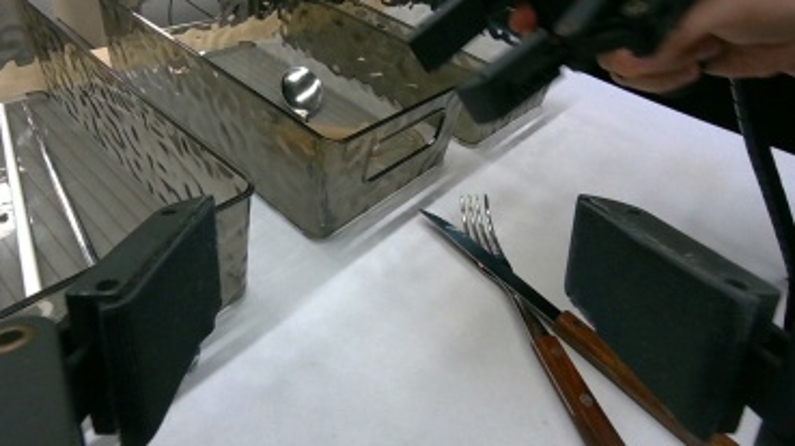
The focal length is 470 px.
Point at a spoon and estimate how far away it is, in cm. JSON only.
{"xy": [302, 85], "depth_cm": 39.3}
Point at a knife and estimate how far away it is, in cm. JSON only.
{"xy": [574, 332], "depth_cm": 25.6}
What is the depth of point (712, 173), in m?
0.440
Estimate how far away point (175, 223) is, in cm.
8.4
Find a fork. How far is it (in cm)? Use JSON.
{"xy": [587, 401], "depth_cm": 22.4}
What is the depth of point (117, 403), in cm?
6.7
